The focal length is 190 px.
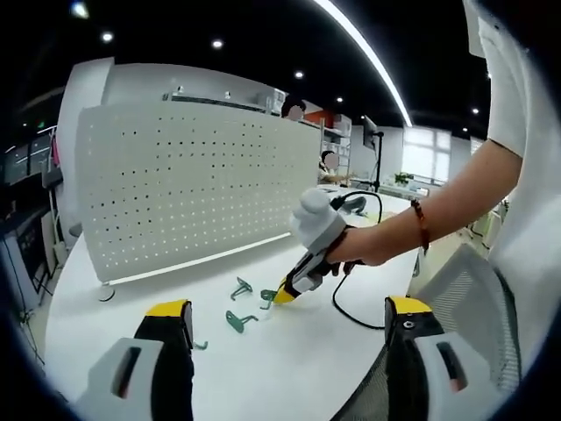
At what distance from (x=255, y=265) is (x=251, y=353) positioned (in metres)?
0.243

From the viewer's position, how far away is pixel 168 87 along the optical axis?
1.816m

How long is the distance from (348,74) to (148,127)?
388.3 cm

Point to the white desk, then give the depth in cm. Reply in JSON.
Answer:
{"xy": [289, 368], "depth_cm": 18.2}

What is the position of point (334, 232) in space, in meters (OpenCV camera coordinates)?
(0.065, 0.024, 0.238)

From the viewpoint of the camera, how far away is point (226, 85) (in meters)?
2.453

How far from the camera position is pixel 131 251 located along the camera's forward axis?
0.936ft

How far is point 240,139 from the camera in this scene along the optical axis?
41.2 cm

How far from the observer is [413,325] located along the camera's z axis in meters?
0.061

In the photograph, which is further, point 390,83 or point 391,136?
point 391,136

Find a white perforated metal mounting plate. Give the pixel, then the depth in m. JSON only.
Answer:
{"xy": [188, 189], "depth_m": 0.357}

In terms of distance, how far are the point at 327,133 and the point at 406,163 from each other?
267.0cm

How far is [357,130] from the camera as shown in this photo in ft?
15.672

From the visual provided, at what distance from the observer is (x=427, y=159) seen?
4.110 meters

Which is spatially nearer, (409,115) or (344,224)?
(344,224)

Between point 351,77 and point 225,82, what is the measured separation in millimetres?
2455

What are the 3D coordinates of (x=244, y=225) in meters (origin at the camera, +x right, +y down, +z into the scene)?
(-0.108, 0.029, 0.492)

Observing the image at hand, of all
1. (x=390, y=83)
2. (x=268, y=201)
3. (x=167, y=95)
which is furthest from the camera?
(x=390, y=83)

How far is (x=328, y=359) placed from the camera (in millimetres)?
196
